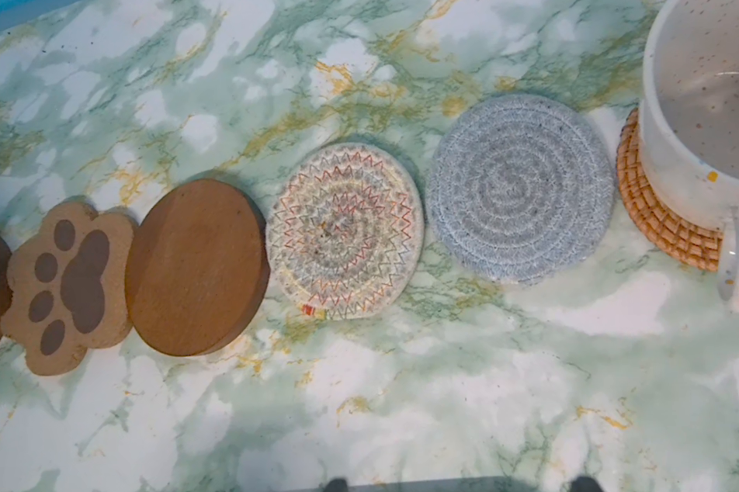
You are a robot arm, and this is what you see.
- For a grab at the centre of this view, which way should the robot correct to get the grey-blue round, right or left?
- right
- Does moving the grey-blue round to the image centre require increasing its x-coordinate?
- no
